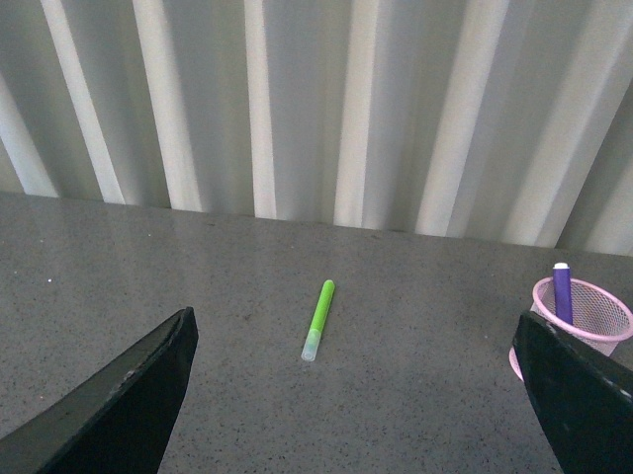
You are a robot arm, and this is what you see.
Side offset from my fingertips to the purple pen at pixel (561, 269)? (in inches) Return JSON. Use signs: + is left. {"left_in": -9.8}
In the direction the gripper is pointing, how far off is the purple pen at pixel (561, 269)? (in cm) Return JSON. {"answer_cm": 26.5}
